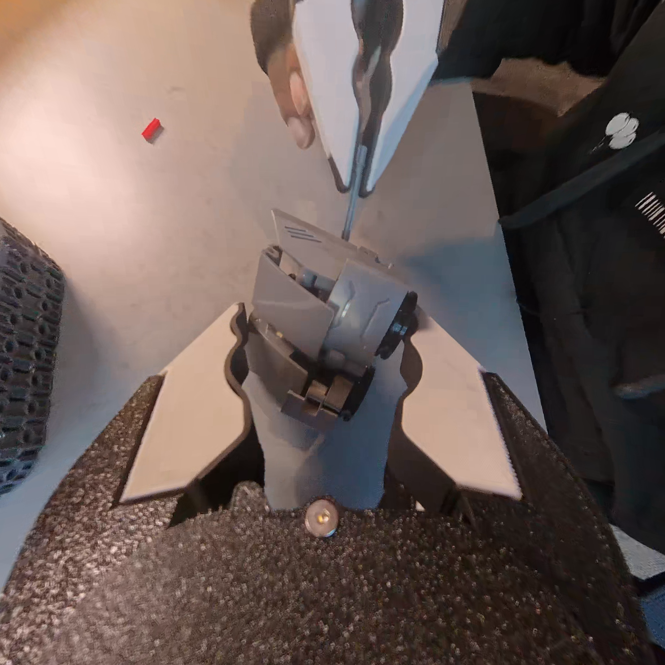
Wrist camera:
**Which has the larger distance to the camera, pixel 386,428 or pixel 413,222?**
pixel 413,222

